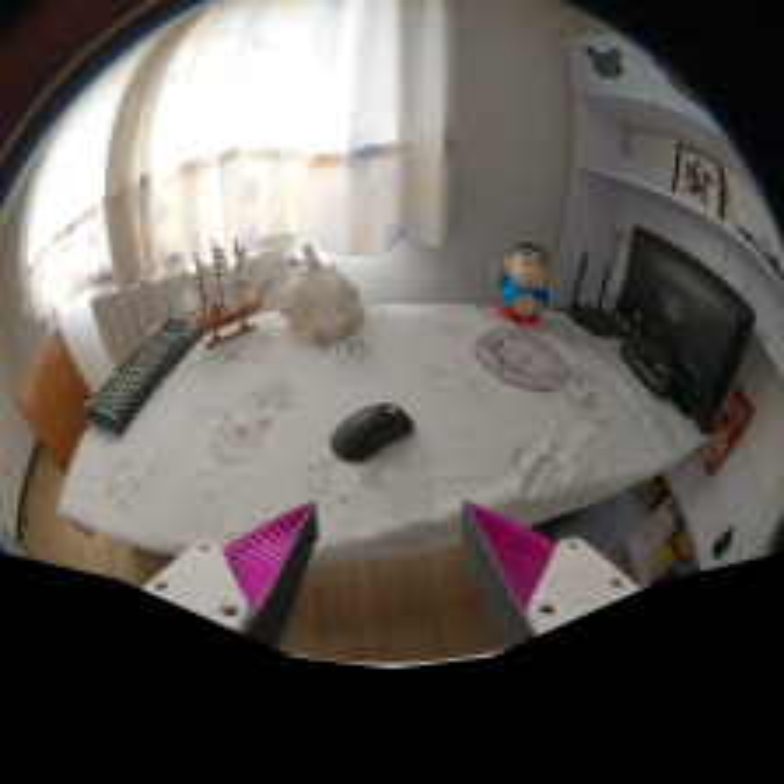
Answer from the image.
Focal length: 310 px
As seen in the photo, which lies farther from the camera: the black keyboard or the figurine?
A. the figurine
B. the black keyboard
A. the figurine
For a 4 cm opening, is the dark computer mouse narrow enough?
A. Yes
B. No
B. No
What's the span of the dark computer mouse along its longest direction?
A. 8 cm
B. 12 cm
B. 12 cm
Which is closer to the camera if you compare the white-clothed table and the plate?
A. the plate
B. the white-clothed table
B. the white-clothed table
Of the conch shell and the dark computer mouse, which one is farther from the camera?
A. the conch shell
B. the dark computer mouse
A. the conch shell
